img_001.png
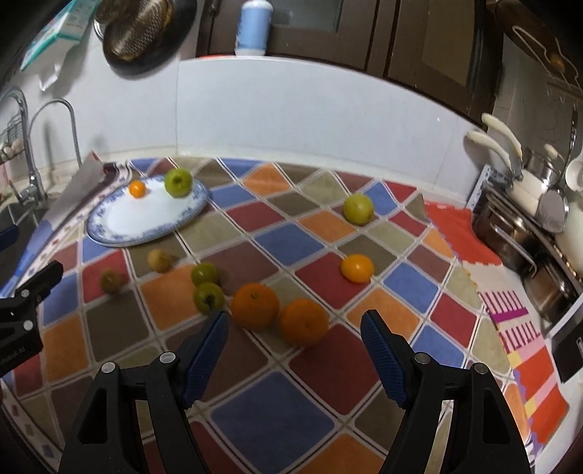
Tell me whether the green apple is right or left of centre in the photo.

left

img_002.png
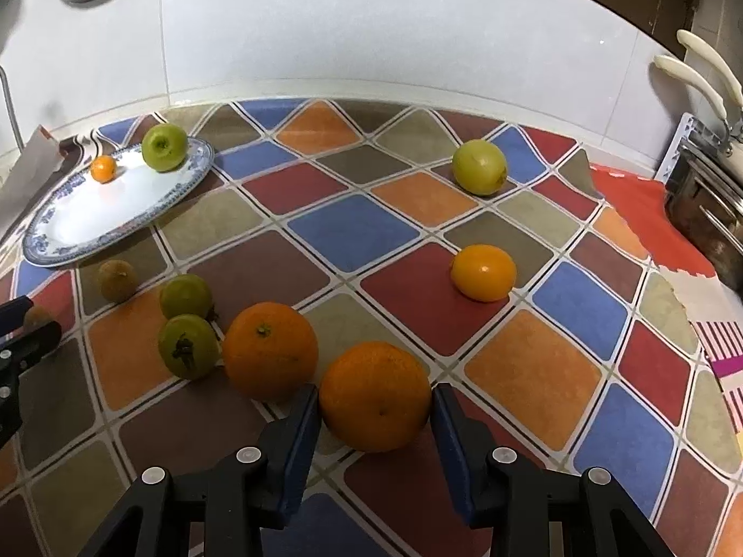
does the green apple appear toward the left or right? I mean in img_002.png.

left

